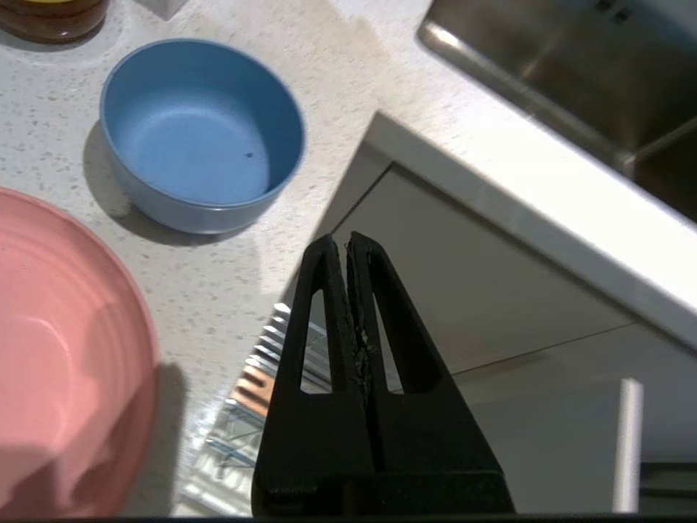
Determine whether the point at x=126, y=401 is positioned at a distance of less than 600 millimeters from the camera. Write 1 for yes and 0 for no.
1
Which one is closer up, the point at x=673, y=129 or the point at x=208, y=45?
The point at x=208, y=45.
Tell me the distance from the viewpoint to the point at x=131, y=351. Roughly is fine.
239 millimeters.
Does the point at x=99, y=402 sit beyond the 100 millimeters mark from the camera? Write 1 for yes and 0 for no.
1
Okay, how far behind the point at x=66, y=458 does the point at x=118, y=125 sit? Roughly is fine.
55 millimeters.
